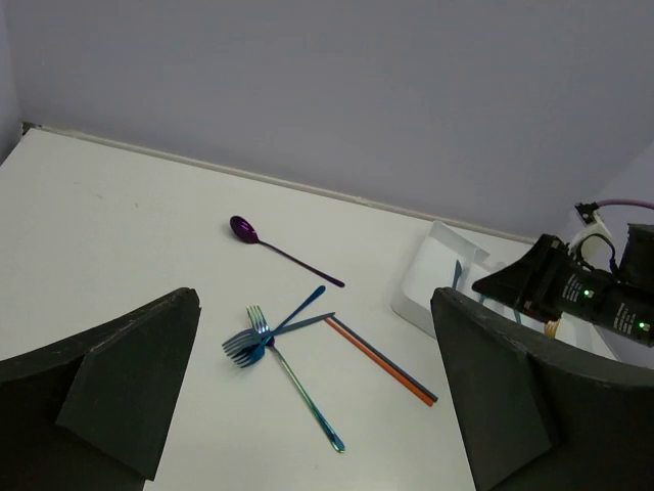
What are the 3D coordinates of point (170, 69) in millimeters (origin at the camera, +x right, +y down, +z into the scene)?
(-253, -288, 628)

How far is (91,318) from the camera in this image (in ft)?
1.48

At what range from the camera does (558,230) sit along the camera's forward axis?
1043mm

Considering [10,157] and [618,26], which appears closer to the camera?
[10,157]

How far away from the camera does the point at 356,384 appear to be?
0.53 m

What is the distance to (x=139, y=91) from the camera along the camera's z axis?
2.120 feet

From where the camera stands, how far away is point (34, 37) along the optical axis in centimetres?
57.2

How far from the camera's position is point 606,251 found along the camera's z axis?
1.571 ft

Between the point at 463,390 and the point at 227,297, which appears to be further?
the point at 227,297

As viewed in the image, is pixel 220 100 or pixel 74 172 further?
pixel 220 100

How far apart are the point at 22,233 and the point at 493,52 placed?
0.76 metres

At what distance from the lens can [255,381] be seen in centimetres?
47.3

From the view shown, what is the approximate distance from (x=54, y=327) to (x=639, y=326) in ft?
2.03

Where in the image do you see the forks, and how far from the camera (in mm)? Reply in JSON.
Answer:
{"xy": [255, 343], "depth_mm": 497}

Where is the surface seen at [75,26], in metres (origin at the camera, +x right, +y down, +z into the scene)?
(-0.366, -0.323, 0.568)

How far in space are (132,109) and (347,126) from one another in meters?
0.37

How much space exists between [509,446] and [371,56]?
2.226 ft

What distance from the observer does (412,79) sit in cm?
69.5
